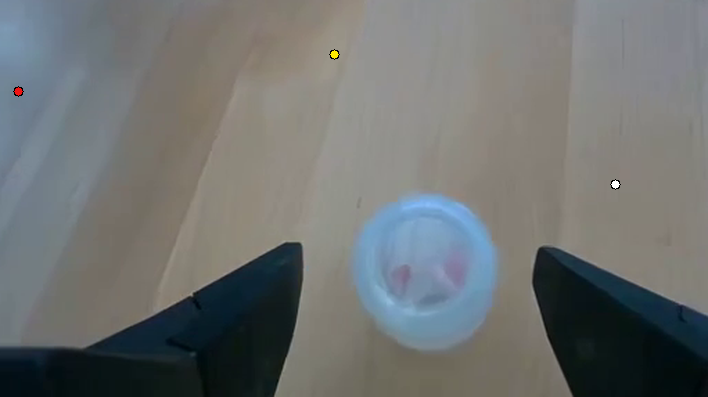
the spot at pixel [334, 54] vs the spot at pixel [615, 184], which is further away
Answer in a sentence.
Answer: When the spot at pixel [334, 54] and the spot at pixel [615, 184] are compared by camera distance, the farther is the spot at pixel [334, 54].
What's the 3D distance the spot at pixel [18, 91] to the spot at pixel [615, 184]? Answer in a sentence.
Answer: The Euclidean distance from the spot at pixel [18, 91] to the spot at pixel [615, 184] measures 27.4 cm.
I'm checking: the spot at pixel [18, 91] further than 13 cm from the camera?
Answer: Yes
